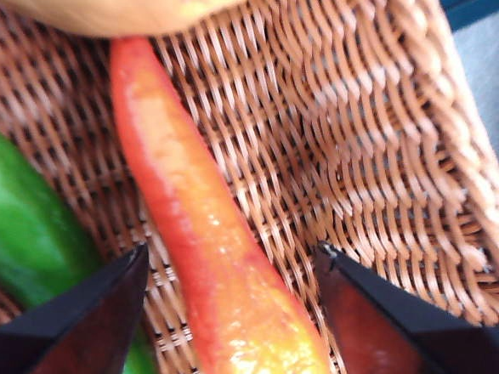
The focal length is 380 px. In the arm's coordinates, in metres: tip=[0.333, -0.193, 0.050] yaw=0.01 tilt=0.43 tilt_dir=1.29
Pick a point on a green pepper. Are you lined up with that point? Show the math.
Green pepper: at (16, 227)
Spot straight below the gripper: (233, 255)
Error right in the image ≈ -0.068 m
Error up in the image ≈ 0.012 m
Image right, in the arm's axes = (cos(yaw), sin(yaw)) = (cos(0.01), sin(0.01)) = (1.000, 0.010)
Image up, in the arm's axes = (-sin(yaw), cos(yaw)) = (-0.010, 1.000)
Move = error right × image right + error up × image up = -0.068 × (1.000, 0.010) + 0.012 × (-0.010, 1.000) = (-0.068, 0.011) m
Goal = tip + move = (0.333, -0.193) + (-0.068, 0.011) = (0.265, -0.182) m
Length of the move = √((-0.068)² + 0.011²) = 0.069 m
Lined up (within 0.02 m)? 0.069 ≥ 0.02, so no
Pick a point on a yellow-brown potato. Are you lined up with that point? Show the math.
Yellow-brown potato: at (95, 4)
Spot straight below the gripper: (233, 255)
Error right in the image ≈ -0.042 m
Error up in the image ≈ 0.076 m
Image right, in the arm's axes = (cos(yaw), sin(yaw)) = (cos(0.01), sin(0.01)) = (1.000, 0.010)
Image up, in the arm's axes = (-sin(yaw), cos(yaw)) = (-0.010, 1.000)
Move = error right × image right + error up × image up = -0.042 × (1.000, 0.010) + 0.076 × (-0.010, 1.000) = (-0.043, 0.076) m
Goal = tip + move = (0.333, -0.193) + (-0.043, 0.076) = (0.290, -0.117) m
Length of the move = √((-0.043)² + 0.076²) = 0.087 m
Lined up (within 0.02 m)? 0.087 ≥ 0.02, so no
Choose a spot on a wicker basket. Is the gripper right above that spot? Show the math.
Wicker basket: at (324, 91)
Spot straight below the gripper: (233, 255)
Error right in the image ≈ 0.037 m
Error up in the image ≈ 0.061 m
Image right, in the arm's axes = (cos(yaw), sin(yaw)) = (cos(0.01), sin(0.01)) = (1.000, 0.010)
Image up, in the arm's axes = (-sin(yaw), cos(yaw)) = (-0.010, 1.000)
Move = error right × image right + error up × image up = 0.037 × (1.000, 0.010) + 0.061 × (-0.010, 1.000) = (0.036, 0.061) m
Goal = tip + move = (0.333, -0.193) + (0.036, 0.061) = (0.369, -0.132) m
Length of the move = √(0.036² + 0.061²) = 0.071 m
Lined up (within 0.02 m)? 0.071 ≥ 0.02, so no
